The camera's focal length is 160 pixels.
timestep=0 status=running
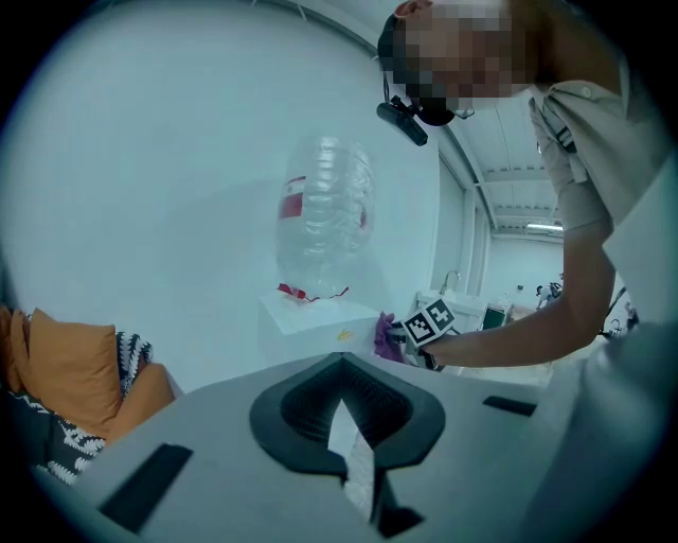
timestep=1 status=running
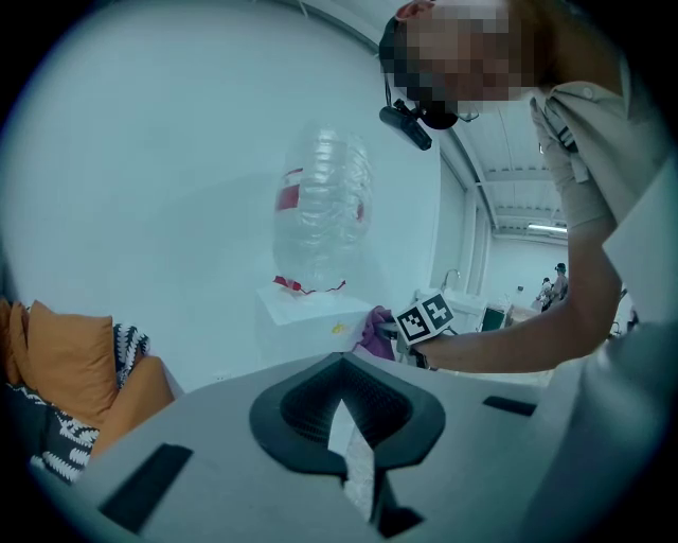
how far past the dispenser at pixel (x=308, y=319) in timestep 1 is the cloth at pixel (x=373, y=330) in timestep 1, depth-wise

91 mm

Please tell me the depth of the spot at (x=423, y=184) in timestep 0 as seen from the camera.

1223 mm

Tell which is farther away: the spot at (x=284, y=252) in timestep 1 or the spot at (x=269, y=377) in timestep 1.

the spot at (x=284, y=252) in timestep 1

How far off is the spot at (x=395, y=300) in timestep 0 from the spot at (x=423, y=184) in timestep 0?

1055 mm

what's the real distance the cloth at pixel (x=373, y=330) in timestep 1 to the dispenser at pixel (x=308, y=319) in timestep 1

188 mm

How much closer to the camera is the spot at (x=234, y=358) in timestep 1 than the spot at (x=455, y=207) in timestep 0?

1609 mm

